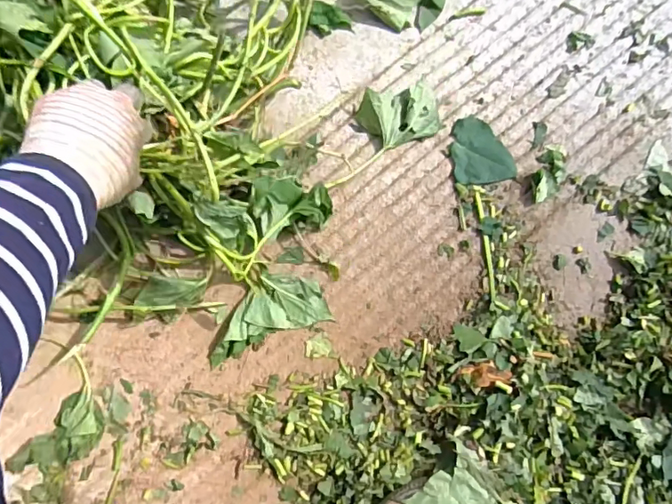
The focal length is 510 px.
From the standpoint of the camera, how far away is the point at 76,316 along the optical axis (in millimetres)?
625

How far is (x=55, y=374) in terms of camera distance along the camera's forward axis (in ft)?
2.043

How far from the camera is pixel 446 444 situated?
0.585m

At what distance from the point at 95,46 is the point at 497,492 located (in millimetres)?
626

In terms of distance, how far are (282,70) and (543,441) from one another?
548 millimetres

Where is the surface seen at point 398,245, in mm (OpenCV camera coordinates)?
(82, -6, 648)

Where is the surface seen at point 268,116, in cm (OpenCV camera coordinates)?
(-8.4, -17.1, 66.9)

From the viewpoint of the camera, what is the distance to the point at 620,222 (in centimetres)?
65.0

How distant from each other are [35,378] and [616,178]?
2.533 feet

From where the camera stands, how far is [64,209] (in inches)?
14.45

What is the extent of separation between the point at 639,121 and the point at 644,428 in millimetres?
393

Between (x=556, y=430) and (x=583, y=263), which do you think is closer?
(x=556, y=430)

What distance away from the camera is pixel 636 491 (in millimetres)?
549

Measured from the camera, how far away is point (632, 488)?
1.809 ft

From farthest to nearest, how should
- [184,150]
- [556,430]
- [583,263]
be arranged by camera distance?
[583,263] → [556,430] → [184,150]

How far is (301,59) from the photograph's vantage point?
0.684m

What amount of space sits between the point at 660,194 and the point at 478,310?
0.919 feet

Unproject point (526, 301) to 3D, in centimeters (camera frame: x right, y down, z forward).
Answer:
(24.2, 6.4, 62.6)

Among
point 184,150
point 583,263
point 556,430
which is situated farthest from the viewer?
point 583,263

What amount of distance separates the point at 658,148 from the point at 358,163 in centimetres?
39.5

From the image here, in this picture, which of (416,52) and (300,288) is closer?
(300,288)

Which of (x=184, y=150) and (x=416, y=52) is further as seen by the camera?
(x=416, y=52)

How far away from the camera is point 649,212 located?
644 millimetres
